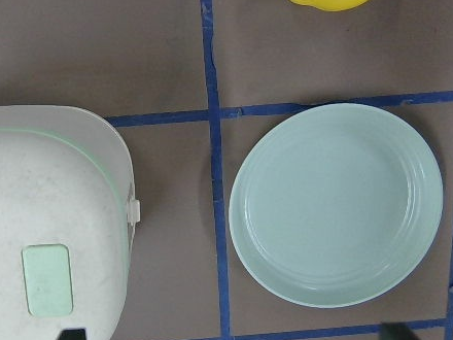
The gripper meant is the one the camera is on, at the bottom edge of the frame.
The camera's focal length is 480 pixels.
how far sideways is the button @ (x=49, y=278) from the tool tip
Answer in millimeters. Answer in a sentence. Taken left-right from the claw, the button @ (x=49, y=278) is located 96 mm left.
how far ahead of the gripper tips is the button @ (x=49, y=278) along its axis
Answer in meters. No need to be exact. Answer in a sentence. Along where the gripper points, the separation between its tips and the button @ (x=49, y=278) is 0.11 m.
